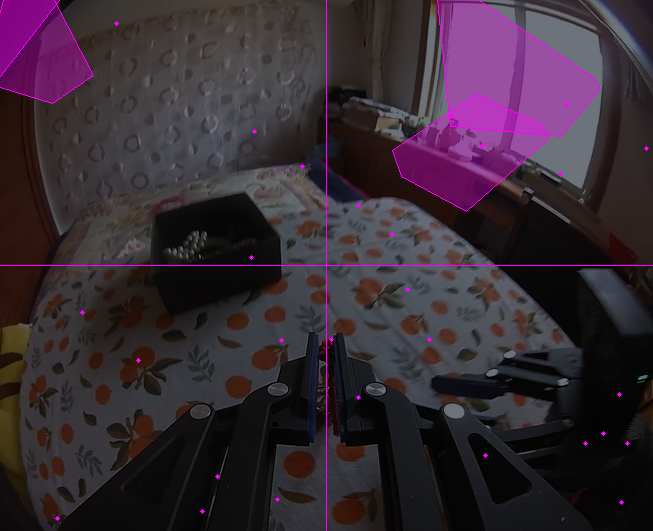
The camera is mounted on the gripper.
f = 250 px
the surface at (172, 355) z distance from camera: 7 inches
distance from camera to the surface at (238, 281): 9 inches
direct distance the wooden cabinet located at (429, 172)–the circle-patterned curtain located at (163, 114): 75 inches
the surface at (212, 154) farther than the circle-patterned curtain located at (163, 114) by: 17 inches
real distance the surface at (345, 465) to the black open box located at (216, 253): 8 inches
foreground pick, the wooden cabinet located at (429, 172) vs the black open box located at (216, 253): the black open box
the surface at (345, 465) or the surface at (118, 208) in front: the surface at (345, 465)
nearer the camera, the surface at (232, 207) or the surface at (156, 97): the surface at (232, 207)
